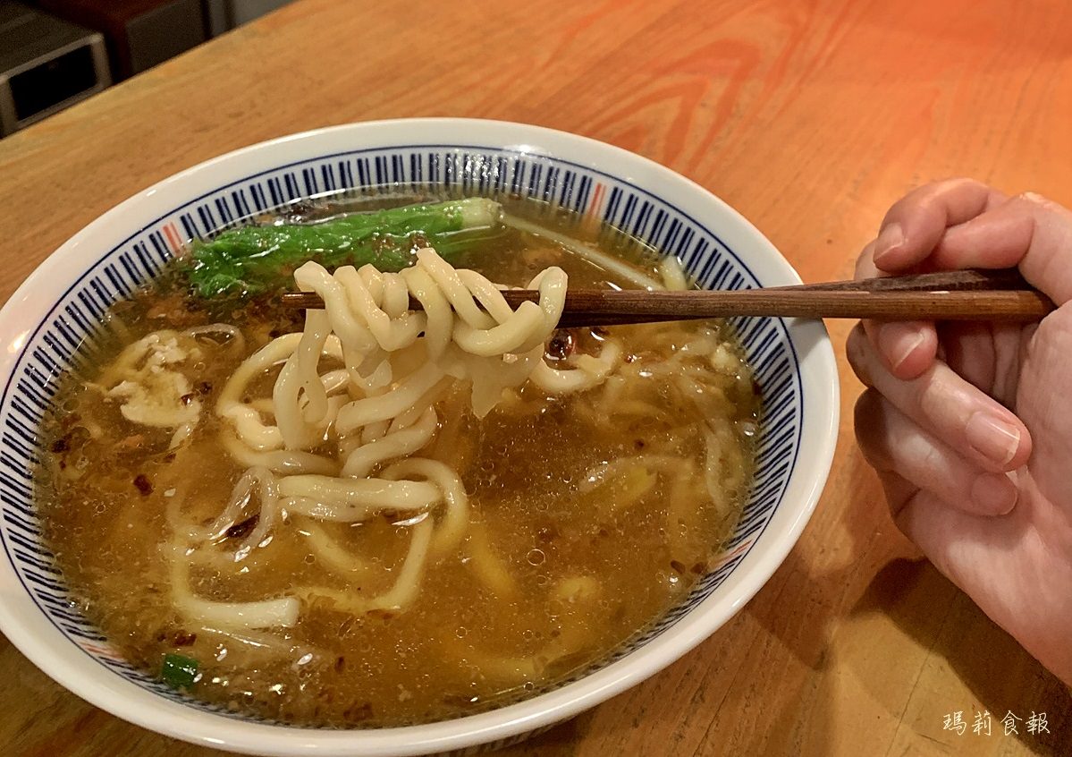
Query: Which is further into the scene, the green vegetable @ (x=335, y=244) or the wooden chopstick @ (x=797, y=301)?
Result: the green vegetable
Query: the wooden chopstick @ (x=797, y=301), width
Result: 8 mm
Query: longest dimension the green vegetable @ (x=335, y=244)
Result: 96 mm
